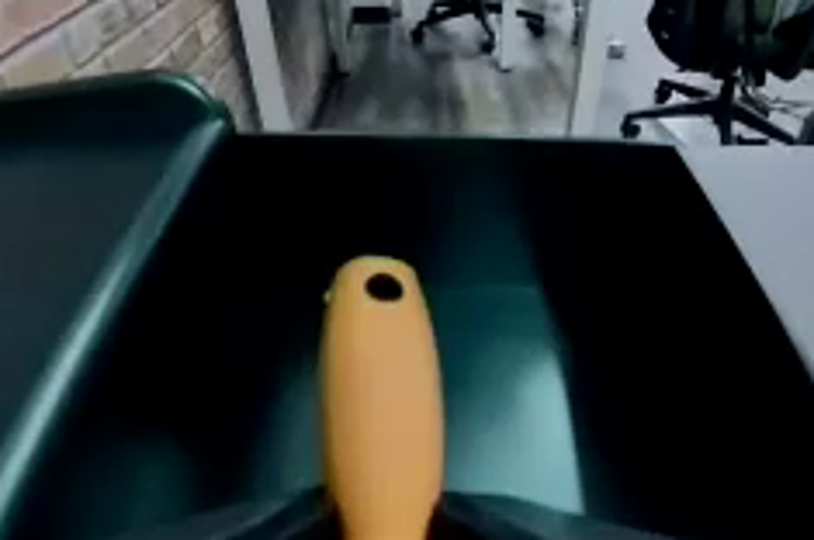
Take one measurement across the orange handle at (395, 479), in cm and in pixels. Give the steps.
Real size ≈ 2.3 cm
Edges: (327, 479), (441, 479)
Size in pixels = 441 - 327 = 114 px
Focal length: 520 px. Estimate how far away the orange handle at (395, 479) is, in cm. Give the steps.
Distance from the camera = focal length * real size / size in pixels = 520 * 2.3 / 114 = 10.5 cm
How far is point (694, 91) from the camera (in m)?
1.684
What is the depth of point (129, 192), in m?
0.112
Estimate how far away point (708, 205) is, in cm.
10.9
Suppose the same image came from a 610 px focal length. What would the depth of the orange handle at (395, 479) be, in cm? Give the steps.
Distance from the camera = focal length * real size / size in pixels = 610 * 2.3 / 114 = 12.3 cm
